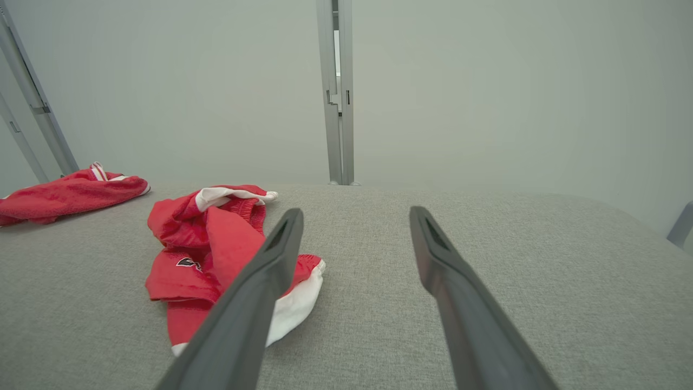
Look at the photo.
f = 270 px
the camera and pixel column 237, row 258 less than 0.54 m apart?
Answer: yes
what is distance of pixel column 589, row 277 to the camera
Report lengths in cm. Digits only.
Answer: 26.9
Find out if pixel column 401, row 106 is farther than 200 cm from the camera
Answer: no
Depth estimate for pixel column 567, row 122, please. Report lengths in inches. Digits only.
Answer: 25.3
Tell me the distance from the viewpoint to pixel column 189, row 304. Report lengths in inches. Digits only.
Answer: 8.8
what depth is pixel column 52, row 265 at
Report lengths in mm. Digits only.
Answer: 308
